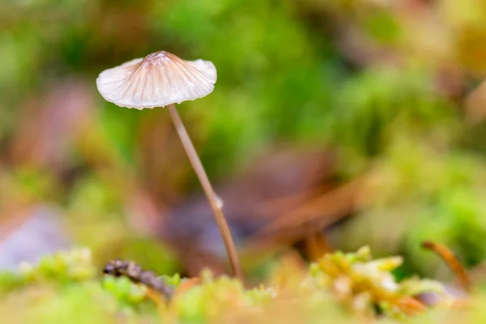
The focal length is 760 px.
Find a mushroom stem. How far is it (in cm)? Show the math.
Pixel: (207, 189)
Opposite edges: (172, 104), (241, 280)
Size in the image = √((241 - 172)² + (280 - 104)²) = 189 px
Actual size ≈ 4.1 cm
Depth = focal length × actual size / size in the image = 760 × 4.1 / 189 = 16.5 cm
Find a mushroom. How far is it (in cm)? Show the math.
Pixel: (168, 91)
Opposite edges: (143, 59), (242, 278)
Size in the image = √((242 - 143)² + (278 - 59)²) = 240 px
Actual size ≈ 5.0 cm
Depth = focal length × actual size / size in the image = 760 × 5.0 / 240 = 15.8 cm
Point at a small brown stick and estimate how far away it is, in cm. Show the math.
Pixel: (138, 276)
Opposite edges: (108, 262), (173, 291)
Size in the image = √((173 - 108)² + (291 - 262)²) = 71 px
Actual size ≈ 1.3 cm
Depth = focal length × actual size / size in the image = 760 × 1.3 / 71 = 13.9 cm
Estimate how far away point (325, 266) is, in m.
0.150
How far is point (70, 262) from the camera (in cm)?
14.3
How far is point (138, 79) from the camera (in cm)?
15.7
